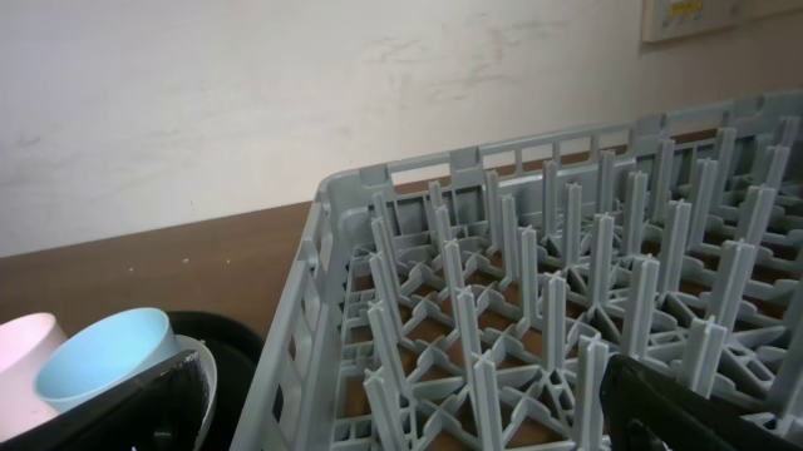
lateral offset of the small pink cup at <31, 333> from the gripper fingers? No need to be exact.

Left 27 cm

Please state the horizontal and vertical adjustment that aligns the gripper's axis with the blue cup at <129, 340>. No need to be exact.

Left 19 cm, then down 12 cm

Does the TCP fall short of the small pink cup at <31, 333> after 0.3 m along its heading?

No

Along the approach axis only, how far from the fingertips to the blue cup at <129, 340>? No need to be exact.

15 cm

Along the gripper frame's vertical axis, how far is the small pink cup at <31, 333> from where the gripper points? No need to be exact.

Down 13 cm

